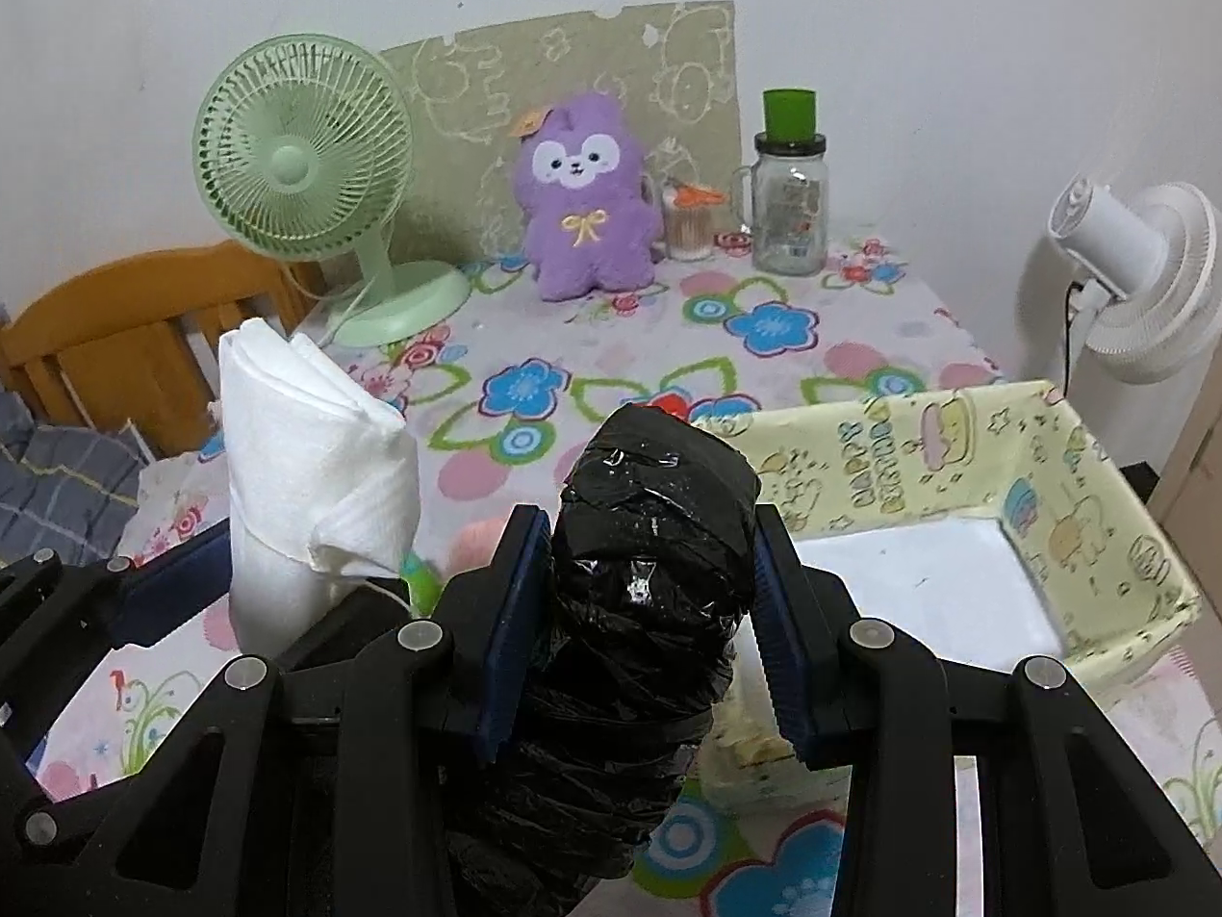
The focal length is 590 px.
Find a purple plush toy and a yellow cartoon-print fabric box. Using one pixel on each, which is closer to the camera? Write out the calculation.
Purple plush toy: pixel (592, 227), depth ≈ 57.5 cm
Yellow cartoon-print fabric box: pixel (1009, 453), depth ≈ 27.7 cm
Compare the depths: 27.7 < 57.5
Closer: yellow cartoon-print fabric box
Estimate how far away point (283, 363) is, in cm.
11.0
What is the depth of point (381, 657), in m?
0.071
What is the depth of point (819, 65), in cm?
61.1
